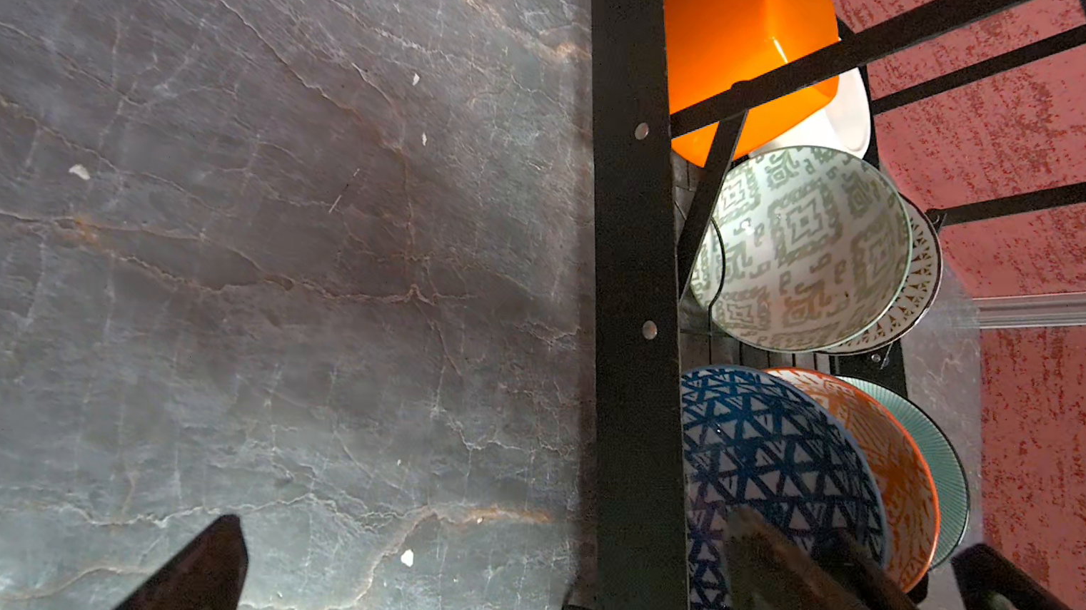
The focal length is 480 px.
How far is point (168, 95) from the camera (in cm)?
18.4
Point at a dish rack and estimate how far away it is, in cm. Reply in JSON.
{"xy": [640, 255], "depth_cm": 23.9}
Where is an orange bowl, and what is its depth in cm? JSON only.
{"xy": [897, 464], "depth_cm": 23.7}
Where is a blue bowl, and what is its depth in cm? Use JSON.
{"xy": [772, 454], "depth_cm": 23.0}
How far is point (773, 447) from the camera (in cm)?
23.0
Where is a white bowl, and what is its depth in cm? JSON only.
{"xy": [815, 232], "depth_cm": 31.9}
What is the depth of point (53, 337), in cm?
15.7
